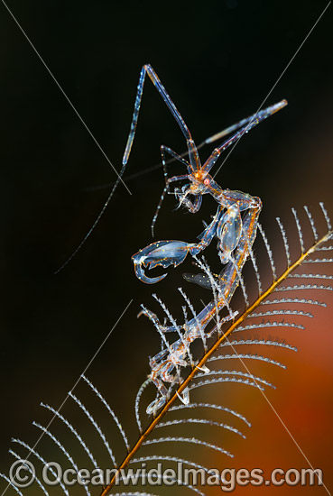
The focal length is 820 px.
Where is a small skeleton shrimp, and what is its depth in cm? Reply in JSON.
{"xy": [219, 227], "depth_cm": 4.9}
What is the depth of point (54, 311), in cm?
5.9
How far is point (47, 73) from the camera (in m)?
0.059
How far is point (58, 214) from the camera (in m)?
0.059
